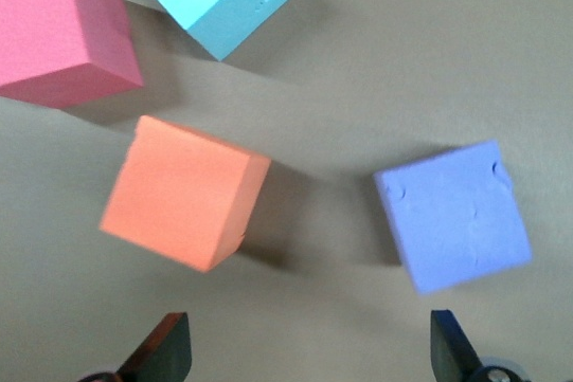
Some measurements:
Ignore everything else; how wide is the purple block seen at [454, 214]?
0.063m.
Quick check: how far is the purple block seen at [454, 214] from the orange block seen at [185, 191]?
0.134m.
